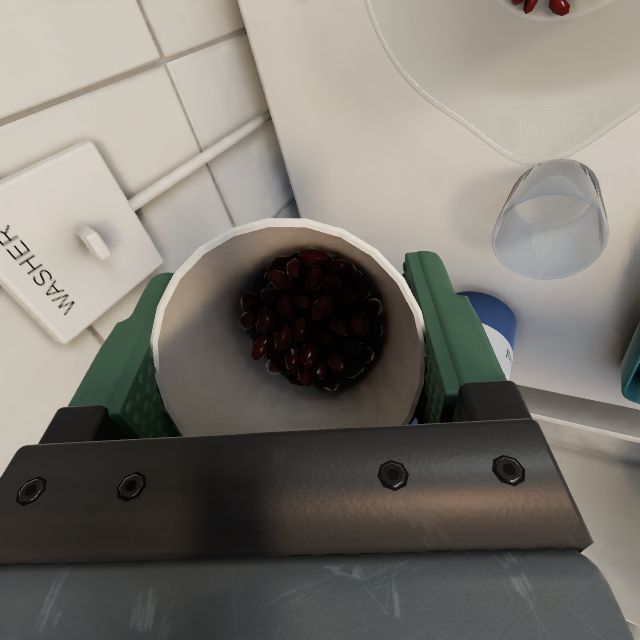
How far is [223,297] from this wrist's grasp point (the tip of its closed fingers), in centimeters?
2.9

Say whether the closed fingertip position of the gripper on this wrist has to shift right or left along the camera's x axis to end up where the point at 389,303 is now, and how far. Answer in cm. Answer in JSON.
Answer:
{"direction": "right", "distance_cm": 3.1}

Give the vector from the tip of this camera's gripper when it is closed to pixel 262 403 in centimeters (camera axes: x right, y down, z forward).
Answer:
(-1.4, 3.6, 1.1)

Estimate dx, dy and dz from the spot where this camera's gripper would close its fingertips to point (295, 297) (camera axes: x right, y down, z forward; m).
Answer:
(-0.003, -0.004, 0.020)

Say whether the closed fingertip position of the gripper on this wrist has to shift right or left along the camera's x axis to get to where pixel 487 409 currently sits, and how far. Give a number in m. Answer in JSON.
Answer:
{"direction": "right", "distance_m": 0.039}

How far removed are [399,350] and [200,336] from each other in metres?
0.07

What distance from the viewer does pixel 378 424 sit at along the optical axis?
0.11m

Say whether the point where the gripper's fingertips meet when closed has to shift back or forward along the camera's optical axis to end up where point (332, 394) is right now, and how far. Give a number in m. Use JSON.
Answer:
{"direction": "forward", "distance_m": 0.025}

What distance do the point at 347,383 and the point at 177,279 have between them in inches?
3.46

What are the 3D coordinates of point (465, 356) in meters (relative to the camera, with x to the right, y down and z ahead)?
(0.032, 0.008, 0.083)

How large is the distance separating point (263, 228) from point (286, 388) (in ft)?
0.29

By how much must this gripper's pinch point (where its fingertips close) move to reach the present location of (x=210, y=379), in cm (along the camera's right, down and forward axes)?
(-2.9, 2.5, -0.5)

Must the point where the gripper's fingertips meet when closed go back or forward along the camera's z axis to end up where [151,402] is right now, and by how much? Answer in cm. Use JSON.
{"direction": "back", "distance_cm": 3.4}

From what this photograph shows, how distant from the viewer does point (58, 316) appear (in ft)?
0.71

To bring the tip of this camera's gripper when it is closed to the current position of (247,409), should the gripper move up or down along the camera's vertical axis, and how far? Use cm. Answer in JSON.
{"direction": "down", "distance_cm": 3.6}

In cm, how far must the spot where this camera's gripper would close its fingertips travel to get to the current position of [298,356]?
3.2

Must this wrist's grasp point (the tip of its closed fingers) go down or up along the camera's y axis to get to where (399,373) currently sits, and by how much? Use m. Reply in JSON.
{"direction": "down", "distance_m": 0.021}

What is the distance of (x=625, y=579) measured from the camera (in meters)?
0.72

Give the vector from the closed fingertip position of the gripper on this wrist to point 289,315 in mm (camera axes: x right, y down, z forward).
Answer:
(-5, 3, 22)

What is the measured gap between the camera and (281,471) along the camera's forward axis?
0.06 m
